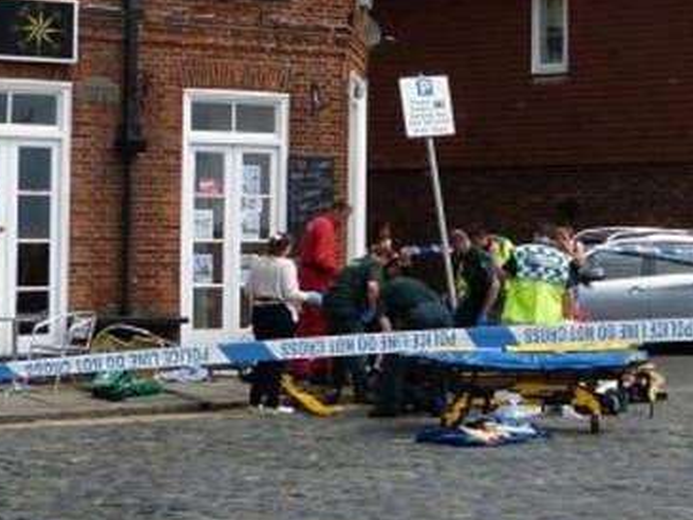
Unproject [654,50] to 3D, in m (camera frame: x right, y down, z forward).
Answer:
(5.07, -3.46, 31.25)

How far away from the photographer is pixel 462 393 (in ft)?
50.6

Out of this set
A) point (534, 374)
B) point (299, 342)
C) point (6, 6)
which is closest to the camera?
point (299, 342)

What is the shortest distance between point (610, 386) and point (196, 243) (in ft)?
19.4

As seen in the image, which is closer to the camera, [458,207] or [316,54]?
[316,54]

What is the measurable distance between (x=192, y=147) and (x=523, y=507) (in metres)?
10.4

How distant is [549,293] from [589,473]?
3653mm

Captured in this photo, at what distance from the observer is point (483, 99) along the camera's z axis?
33781 millimetres

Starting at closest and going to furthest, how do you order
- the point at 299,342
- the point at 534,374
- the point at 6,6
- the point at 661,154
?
the point at 299,342, the point at 534,374, the point at 6,6, the point at 661,154

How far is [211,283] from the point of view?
21481 millimetres

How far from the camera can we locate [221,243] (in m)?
21.5

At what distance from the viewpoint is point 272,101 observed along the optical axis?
21883mm

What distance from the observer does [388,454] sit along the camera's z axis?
1418cm

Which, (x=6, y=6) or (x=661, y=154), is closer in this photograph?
(x=6, y=6)

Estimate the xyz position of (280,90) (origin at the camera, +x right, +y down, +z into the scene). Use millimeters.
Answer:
(-763, -1950, 21811)

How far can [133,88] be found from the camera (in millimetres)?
20586

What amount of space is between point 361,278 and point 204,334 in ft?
15.4

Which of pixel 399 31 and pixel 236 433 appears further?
pixel 399 31

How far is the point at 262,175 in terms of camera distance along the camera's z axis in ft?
71.7

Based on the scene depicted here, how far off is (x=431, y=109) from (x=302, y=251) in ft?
6.60

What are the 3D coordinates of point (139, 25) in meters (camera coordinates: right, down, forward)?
(-2.26, -2.56, 20.69)

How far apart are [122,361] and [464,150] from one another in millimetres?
23703

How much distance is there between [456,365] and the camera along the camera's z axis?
1524 cm
